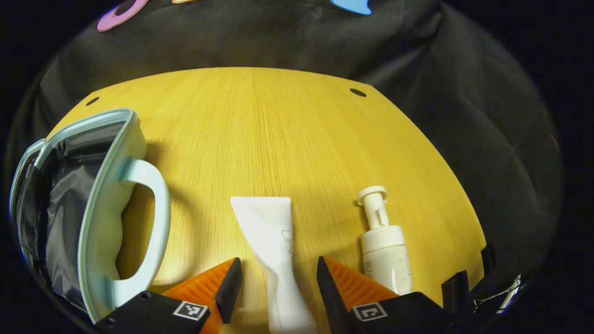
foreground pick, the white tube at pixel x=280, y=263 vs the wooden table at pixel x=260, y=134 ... the white tube
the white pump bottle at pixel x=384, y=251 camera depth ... 142mm
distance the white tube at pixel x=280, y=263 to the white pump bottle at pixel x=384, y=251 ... 95mm
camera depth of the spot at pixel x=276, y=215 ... 175mm
